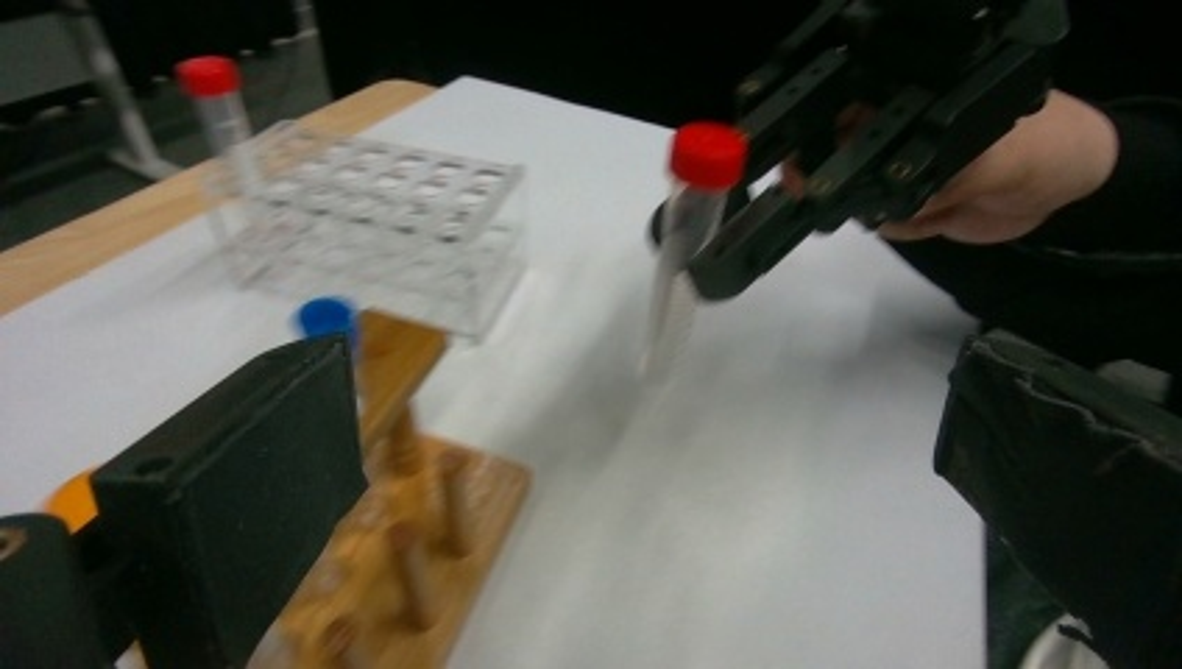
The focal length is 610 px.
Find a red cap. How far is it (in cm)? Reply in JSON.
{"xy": [706, 157], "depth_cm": 16.3}
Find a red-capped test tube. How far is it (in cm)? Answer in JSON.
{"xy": [207, 73], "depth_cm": 28.0}
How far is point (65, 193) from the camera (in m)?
1.488
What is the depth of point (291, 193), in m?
0.312
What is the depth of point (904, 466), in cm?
29.6
